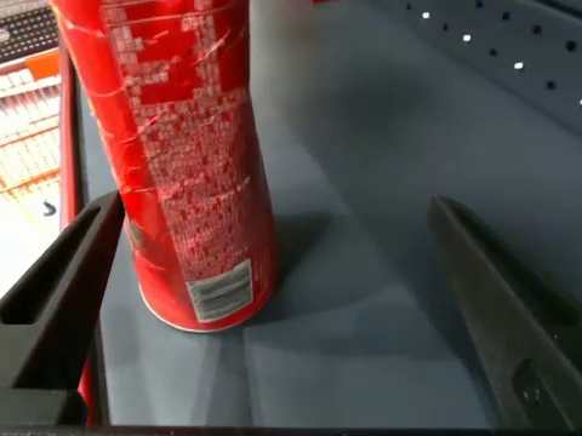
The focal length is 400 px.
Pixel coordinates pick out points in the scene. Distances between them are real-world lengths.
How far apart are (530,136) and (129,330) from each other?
263mm

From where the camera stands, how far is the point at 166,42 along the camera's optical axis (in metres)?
0.10

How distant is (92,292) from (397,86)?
288mm

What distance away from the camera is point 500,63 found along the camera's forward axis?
28.2cm

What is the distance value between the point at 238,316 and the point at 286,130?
0.521ft

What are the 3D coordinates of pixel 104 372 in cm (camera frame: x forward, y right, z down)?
(16.7, -8.2, 6.8)

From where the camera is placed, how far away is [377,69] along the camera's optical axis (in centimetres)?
33.7

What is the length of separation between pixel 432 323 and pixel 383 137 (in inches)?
5.49

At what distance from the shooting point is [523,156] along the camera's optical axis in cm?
25.5

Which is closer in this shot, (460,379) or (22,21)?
(460,379)

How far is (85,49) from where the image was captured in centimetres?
9.7

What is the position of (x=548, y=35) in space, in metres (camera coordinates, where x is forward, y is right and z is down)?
(0.248, 0.150, -0.107)

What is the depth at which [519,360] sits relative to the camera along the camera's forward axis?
0.09 m

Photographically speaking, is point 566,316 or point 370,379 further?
point 370,379

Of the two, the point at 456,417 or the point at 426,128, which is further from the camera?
the point at 426,128

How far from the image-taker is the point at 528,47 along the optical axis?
0.26m

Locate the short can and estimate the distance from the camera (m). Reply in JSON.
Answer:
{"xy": [187, 182], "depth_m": 0.124}

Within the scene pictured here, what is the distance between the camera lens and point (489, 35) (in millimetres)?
286
